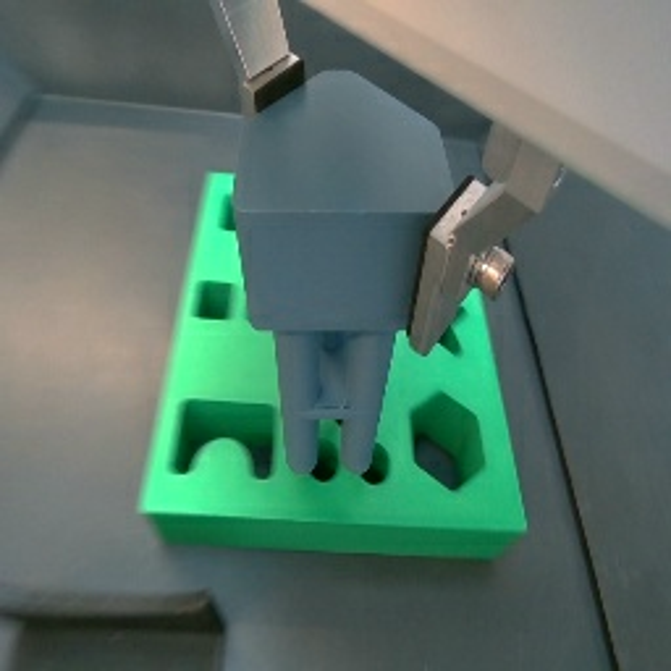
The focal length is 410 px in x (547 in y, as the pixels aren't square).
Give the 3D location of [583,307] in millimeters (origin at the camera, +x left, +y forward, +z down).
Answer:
(-215, 342, -17)

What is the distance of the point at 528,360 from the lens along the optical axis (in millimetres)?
367

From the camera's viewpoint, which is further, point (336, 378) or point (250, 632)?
point (250, 632)

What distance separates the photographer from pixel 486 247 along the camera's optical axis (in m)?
0.117

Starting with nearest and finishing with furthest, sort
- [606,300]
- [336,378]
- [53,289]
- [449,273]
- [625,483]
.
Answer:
[449,273] < [336,378] < [625,483] < [606,300] < [53,289]

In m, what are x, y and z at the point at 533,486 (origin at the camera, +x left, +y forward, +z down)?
(-0.158, 0.313, 0.087)

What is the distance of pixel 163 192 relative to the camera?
42.4 centimetres

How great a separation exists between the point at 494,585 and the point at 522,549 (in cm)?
3.2

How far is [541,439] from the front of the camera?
33.3 centimetres

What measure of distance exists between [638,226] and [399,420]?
0.234m

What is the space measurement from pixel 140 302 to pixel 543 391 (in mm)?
358

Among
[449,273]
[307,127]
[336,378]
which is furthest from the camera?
[336,378]

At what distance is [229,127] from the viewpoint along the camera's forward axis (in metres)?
0.484

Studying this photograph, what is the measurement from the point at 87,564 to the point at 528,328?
383 mm

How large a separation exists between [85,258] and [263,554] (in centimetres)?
26.6

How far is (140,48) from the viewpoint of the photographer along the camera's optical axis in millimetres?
451

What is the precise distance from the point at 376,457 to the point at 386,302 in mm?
149

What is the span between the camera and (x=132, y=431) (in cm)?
30.6

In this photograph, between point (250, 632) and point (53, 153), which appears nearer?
point (250, 632)

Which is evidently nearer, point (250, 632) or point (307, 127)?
point (307, 127)

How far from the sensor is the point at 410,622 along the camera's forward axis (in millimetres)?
263

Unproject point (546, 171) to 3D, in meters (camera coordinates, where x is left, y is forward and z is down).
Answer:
(-0.050, 0.092, -0.028)

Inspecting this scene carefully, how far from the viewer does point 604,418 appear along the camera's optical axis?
305mm
